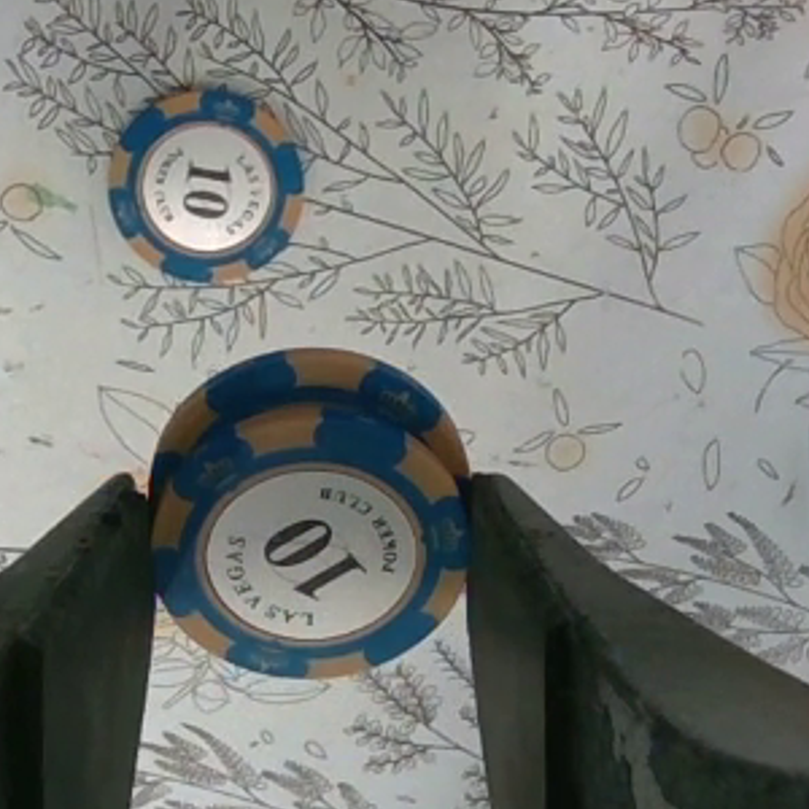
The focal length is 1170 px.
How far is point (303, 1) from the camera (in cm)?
22.8
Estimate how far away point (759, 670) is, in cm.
8.5
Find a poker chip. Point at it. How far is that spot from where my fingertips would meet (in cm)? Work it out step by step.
Where the fingertips would meet: pixel (309, 502), depth ≈ 14.9 cm
Poker chip: pixel (206, 190), depth ≈ 23.8 cm
Forward = object depth − fingertip depth = 23.8 − 14.9 = 8.9 cm
Right of the fingertips ≈ -2.1 cm
Down from the fingertips ≈ -5.3 cm
Total distance = √(forward² + right² + down²) = √(8.9² + (-2.1)² + (-5.3)²) = 10.6 cm
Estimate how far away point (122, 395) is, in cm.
25.8
